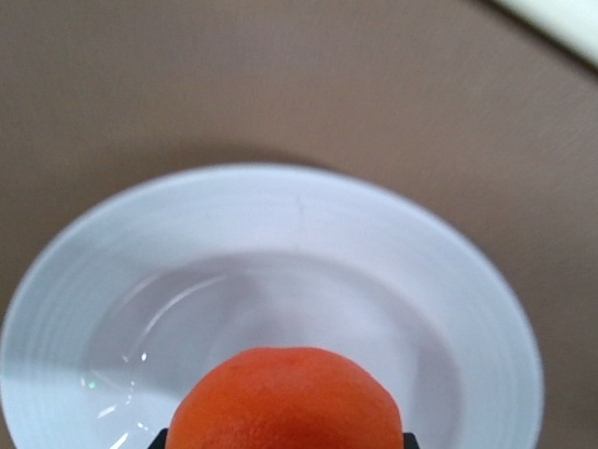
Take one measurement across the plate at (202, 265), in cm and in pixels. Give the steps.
True size ≈ 20.6 cm
Edges: (3, 332), (534, 340)
Apparent size = √((534 - 3)² + (340 - 332)²) = 531 px
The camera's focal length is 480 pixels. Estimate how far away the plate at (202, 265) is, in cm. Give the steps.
Distance from the camera = focal length · true size / apparent size = 480 · 20.6 / 531 = 18.6 cm
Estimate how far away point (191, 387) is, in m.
0.22
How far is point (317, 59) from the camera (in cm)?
16.7
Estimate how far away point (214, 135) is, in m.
0.18
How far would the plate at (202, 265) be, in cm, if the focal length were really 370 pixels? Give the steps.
Distance from the camera = focal length · true size / apparent size = 370 · 20.6 / 531 = 14.4 cm
